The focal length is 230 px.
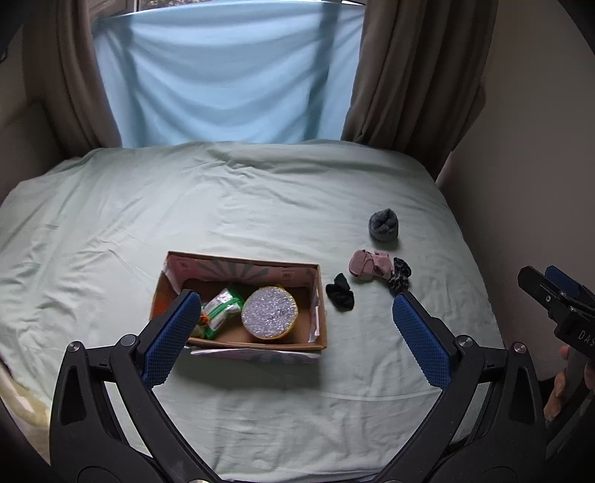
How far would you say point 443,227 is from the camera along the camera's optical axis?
0.747 m

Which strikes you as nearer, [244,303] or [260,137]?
[244,303]

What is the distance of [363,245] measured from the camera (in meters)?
0.651

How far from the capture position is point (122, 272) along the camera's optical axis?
1.560 ft

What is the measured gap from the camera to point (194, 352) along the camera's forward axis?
0.354m

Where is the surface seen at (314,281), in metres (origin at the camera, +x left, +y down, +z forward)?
(-0.041, 0.100, 0.467)

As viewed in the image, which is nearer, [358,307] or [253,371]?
[253,371]

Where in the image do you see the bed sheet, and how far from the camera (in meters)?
[260,193], 0.728 meters

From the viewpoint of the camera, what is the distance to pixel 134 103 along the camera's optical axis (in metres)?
0.785

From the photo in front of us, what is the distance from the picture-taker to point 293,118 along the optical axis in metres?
0.987

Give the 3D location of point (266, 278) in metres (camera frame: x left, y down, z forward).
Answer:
(0.059, 0.094, 0.468)

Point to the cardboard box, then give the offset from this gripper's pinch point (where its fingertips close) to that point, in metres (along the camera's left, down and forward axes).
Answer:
(319, 310), offset (-0.047, 0.109, 0.276)

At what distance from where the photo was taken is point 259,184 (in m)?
0.746

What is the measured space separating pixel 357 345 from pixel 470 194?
32.55 inches

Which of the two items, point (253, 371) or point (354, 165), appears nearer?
point (253, 371)

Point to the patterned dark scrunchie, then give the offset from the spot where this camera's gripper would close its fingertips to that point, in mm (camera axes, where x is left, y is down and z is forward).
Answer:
(401, 277), offset (-281, 82, 417)

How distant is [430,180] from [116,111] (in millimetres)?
1602

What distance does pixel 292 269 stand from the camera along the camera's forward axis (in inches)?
17.86

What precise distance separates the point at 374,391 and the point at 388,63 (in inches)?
39.36

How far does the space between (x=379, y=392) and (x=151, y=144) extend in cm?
138.2

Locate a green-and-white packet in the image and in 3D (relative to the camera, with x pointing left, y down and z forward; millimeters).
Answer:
(221, 310), at (151, 162, 438)
